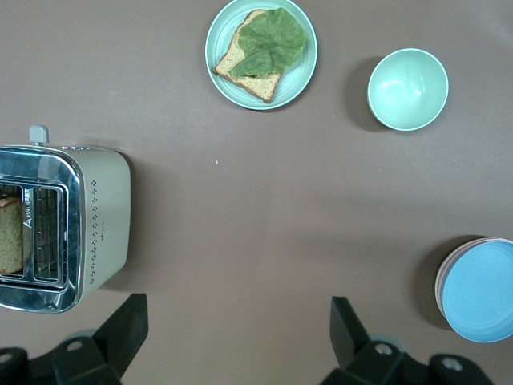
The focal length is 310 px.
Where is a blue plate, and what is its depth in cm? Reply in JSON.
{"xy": [296, 76], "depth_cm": 56.8}
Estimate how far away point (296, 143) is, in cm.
59.3
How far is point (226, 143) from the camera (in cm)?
59.7
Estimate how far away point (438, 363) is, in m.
0.098
